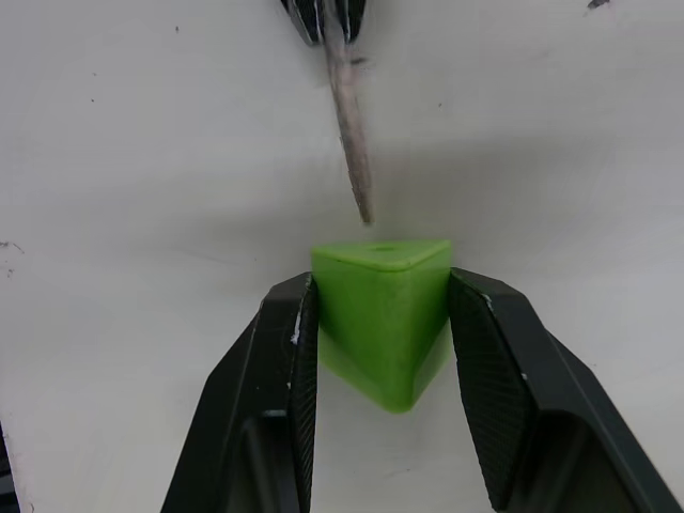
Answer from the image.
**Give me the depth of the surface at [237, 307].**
about 10.1cm

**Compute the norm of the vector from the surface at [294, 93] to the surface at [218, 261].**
about 4.4cm

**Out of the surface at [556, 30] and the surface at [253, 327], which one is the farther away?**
the surface at [556, 30]

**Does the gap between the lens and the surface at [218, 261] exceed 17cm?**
no

